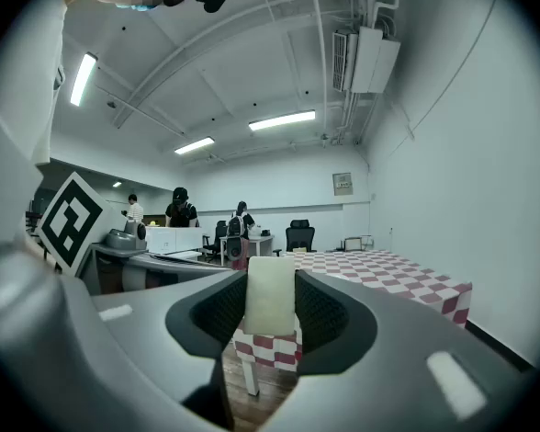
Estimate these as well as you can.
- Is pixel <219, 197> farther from the camera than pixel <283, 111>? Yes or no?
- Yes.
- Range to pixel <150, 131>? Tell me briefly.
- I'd estimate 2.67 meters.
- Which one's nearer, pixel <367, 131> or pixel <198, 163>? Tell me briefly.
- Closer: pixel <367, 131>
- need distance pixel <198, 163> to pixel <367, 131>
Tell me briefly.
- About 5.16 meters.
